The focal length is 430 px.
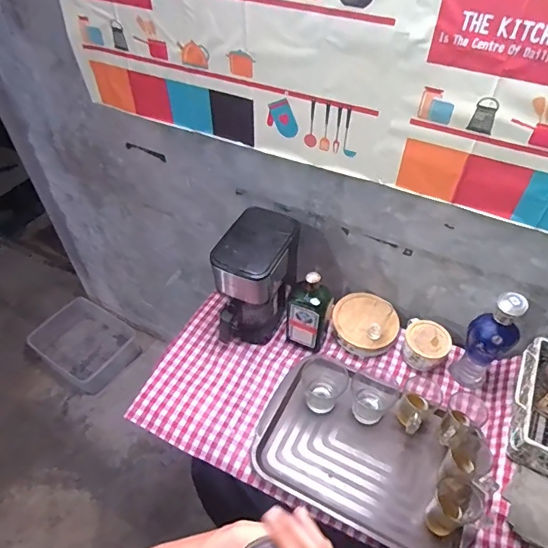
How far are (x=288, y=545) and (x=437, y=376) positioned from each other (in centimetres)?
71.4

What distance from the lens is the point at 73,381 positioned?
165.7 cm

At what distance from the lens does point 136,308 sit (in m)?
1.645

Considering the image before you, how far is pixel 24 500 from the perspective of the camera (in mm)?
1363

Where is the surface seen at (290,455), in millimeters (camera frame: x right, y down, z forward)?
(32, 359, 853)

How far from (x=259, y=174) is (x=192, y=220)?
11.28 inches

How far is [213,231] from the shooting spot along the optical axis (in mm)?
1142

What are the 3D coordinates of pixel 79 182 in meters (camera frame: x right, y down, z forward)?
(-0.558, -0.262, 1.262)

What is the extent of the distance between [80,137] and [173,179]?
29.8cm

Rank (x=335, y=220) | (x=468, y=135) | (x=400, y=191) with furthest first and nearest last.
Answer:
(x=335, y=220)
(x=400, y=191)
(x=468, y=135)

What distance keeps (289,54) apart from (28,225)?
7.586 feet

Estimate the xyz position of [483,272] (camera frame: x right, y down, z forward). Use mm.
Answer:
(421, -4, 867)

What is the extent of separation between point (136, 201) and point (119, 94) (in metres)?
0.327

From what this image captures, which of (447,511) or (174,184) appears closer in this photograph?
(447,511)

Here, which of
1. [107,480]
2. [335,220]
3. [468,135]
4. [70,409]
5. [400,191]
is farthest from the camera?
[70,409]

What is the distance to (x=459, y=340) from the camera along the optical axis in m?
0.968

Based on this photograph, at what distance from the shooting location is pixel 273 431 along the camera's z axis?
2.866 ft

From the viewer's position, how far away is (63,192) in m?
1.323

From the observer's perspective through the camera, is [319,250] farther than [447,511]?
Yes

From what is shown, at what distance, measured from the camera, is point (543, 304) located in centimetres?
83.0

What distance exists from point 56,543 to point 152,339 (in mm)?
739

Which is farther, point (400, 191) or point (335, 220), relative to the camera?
point (335, 220)

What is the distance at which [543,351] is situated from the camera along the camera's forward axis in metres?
0.865
